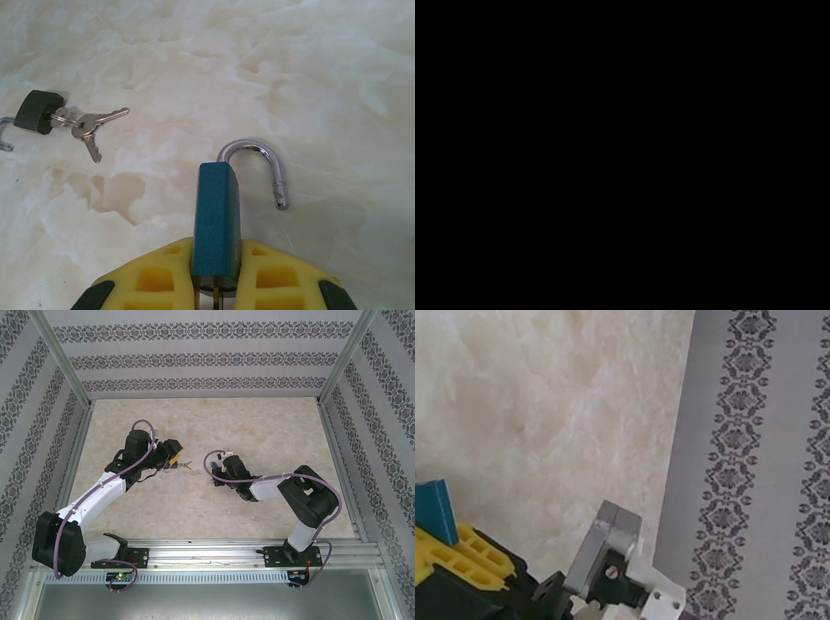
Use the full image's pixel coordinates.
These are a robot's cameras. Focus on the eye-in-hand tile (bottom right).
- Give an estimate of the distance between point (599, 465) and the teal padlock at (417, 509).
A) 3.4 centimetres
B) 14.6 centimetres
C) 7.1 centimetres
D) 30.0 centimetres
- D
- I need the depth offset of point (628, 419) relative to the teal padlock at (417, 509), please.
A) 11.0 centimetres
B) 19.5 centimetres
C) 61.6 centimetres
D) 34.7 centimetres
- D
- Quick sanity check: point (647, 400) more than 100 centimetres out from the camera?
A) Yes
B) No
- B
